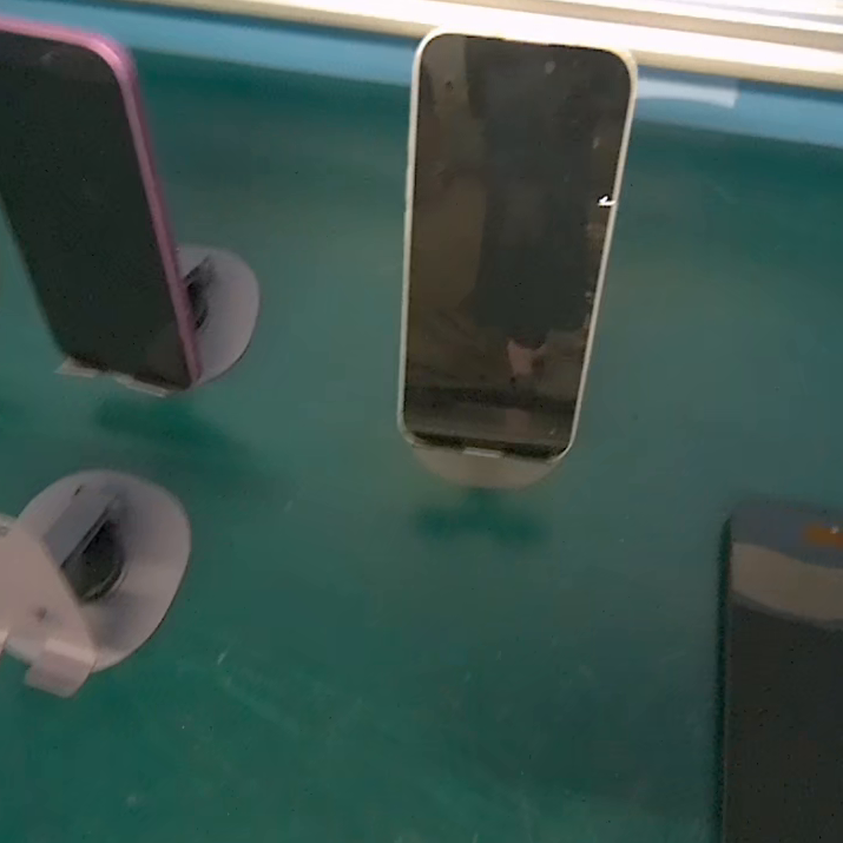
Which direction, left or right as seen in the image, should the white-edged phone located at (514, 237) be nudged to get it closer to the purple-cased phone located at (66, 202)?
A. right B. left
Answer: B.
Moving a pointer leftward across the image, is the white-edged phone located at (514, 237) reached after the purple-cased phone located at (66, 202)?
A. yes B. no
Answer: B.
